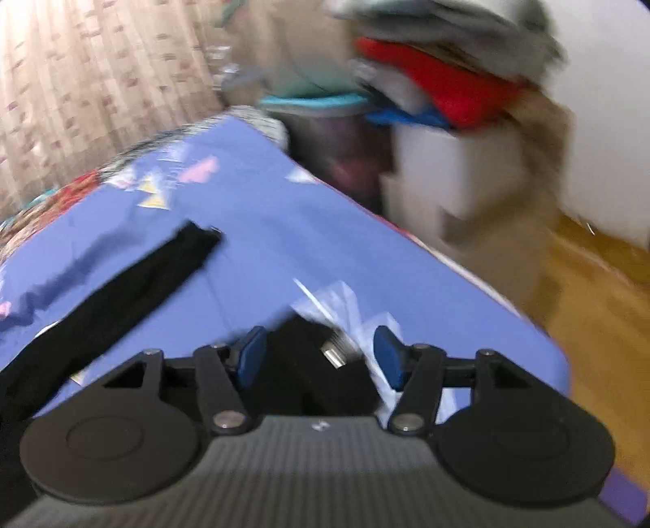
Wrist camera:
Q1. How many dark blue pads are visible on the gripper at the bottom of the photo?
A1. Two dark blue pads are visible on the gripper.

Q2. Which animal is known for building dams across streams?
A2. The beaver

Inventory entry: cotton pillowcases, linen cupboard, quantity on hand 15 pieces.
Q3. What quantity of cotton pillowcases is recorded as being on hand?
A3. 15 pieces

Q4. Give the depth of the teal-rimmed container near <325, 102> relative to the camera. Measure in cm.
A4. 47.5

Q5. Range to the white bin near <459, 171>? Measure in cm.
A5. 33.6

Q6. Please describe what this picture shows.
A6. The picture shows a black gripper above a bed with a blue patterned sheet and black items lying on it, with a stack of folded fabrics and a container in the background.

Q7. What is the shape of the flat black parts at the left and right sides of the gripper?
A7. The flat black parts are round, like discs.

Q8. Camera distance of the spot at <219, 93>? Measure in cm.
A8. 119.1

